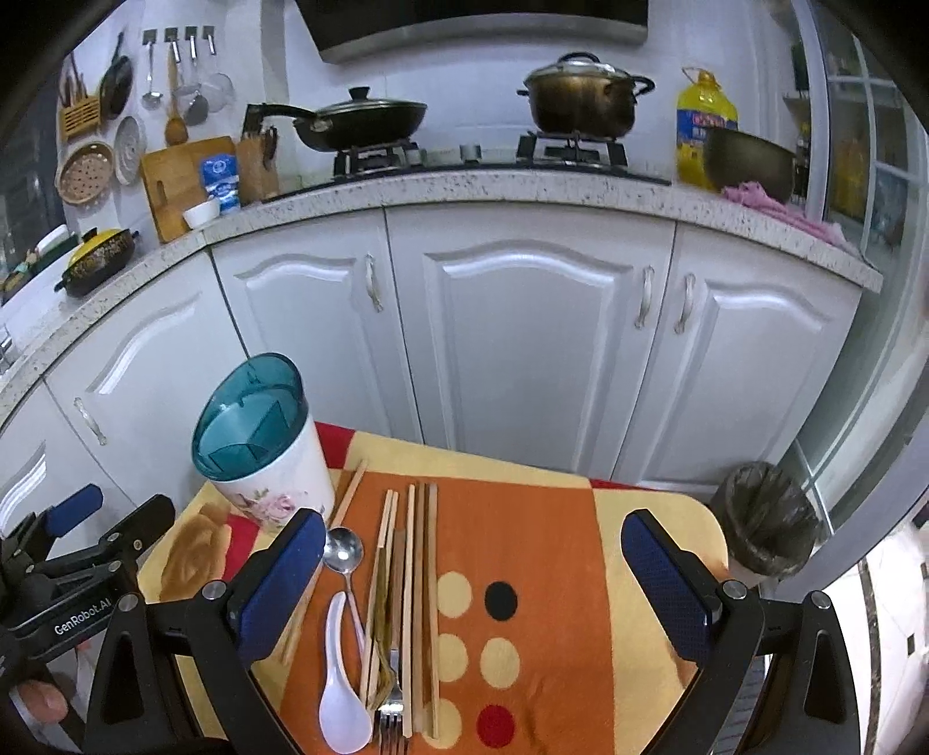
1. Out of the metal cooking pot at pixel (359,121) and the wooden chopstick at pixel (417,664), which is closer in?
wooden chopstick
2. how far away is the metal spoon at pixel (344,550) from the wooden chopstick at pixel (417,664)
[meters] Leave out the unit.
0.116
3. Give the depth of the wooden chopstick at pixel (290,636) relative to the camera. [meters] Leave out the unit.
0.232
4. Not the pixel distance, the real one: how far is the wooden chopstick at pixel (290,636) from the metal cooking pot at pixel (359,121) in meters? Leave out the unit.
0.835
